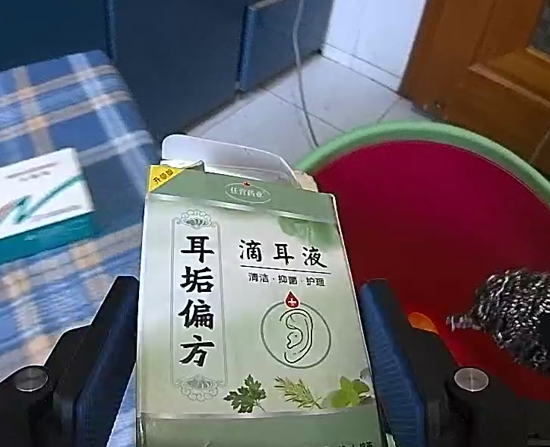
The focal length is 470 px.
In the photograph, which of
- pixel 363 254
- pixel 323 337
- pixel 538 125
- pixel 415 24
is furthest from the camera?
pixel 415 24

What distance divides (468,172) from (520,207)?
0.052 metres

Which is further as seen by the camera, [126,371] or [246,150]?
[246,150]

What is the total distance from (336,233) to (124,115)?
0.207m

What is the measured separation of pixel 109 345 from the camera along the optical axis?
0.300 feet

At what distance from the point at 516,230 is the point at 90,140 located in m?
0.325

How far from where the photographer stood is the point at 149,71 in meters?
0.859

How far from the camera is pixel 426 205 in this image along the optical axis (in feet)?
1.257

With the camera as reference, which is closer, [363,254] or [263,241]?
[263,241]

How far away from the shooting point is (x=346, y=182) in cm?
35.3

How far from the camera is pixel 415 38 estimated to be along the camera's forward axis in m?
1.177

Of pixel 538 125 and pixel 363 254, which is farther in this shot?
pixel 538 125

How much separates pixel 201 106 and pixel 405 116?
0.582 metres

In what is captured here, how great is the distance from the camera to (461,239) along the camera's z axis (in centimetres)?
39.5

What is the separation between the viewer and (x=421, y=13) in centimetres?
115.4

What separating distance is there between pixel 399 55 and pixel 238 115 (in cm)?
51.9

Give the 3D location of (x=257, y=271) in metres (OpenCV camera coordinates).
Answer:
(-0.004, 0.012, 0.115)

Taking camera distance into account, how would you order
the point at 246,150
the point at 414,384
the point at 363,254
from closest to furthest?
the point at 414,384, the point at 246,150, the point at 363,254

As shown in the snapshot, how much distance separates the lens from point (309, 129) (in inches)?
46.41

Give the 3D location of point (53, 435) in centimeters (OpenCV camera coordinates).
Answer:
(-3.8, 3.9, 7.1)

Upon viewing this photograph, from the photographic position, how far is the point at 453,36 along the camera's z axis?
107.3cm

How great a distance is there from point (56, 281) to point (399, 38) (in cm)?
126.6

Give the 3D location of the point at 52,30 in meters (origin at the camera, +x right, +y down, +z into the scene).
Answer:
(-0.342, -0.288, 0.614)
